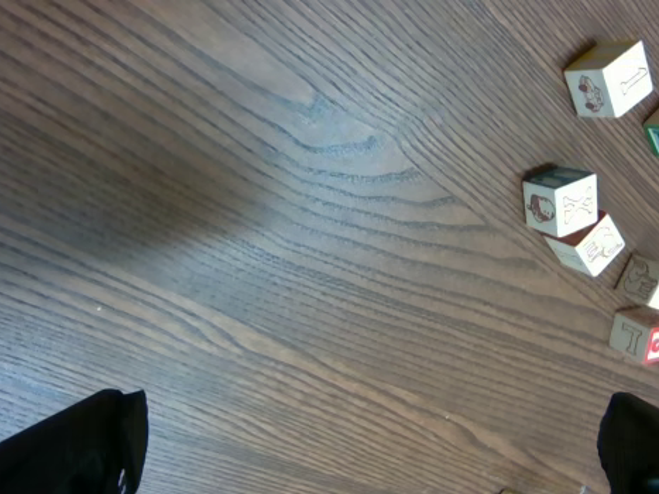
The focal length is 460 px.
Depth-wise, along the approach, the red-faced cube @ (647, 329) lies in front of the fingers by 0.200 m.
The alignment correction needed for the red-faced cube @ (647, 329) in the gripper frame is 0.209 m right and 0.119 m down.
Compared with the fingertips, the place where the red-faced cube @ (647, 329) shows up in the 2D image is higher.
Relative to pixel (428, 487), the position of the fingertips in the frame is higher.
